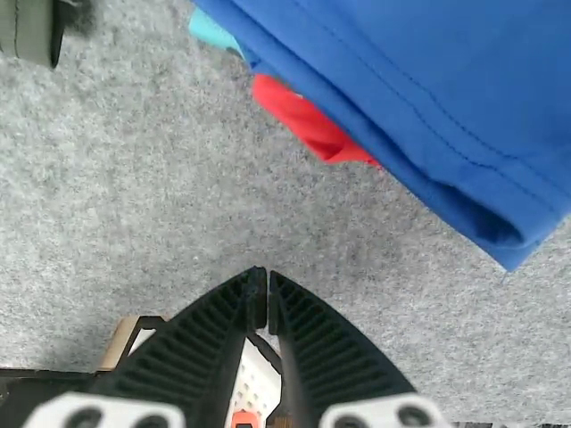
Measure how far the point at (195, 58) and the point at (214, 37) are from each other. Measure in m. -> The 3D distance between the point at (195, 58) and the point at (214, 37) comes to 0.046 meters.
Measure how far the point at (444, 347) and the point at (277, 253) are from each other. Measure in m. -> The 3D distance between the point at (444, 347) and the point at (277, 253) comes to 0.123 meters.
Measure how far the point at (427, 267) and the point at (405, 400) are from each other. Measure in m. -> The 3D distance between the point at (427, 267) and the point at (405, 400) comes to 0.161 meters.
